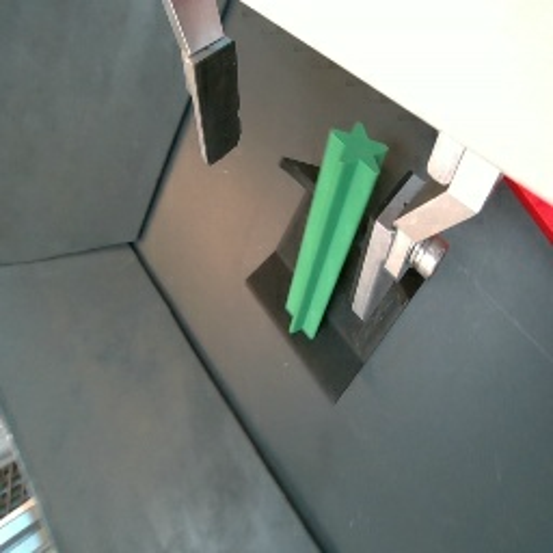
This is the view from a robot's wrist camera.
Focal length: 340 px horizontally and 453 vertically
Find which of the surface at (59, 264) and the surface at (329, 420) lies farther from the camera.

the surface at (59, 264)

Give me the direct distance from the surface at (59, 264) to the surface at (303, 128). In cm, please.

approximately 35.9 cm

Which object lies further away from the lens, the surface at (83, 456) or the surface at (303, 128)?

the surface at (83, 456)

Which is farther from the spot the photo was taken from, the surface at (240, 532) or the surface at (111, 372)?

the surface at (111, 372)

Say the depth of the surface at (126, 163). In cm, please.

approximately 41.1 cm

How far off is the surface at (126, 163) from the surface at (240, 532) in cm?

approximately 34.4 cm

